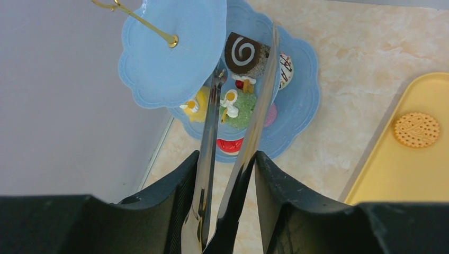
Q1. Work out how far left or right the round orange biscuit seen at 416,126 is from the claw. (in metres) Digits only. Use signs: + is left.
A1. -0.245

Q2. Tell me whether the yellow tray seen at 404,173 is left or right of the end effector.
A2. right

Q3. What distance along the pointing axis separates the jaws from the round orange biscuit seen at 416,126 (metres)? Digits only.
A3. 0.109

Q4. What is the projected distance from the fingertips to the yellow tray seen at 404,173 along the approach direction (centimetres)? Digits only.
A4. 6.5

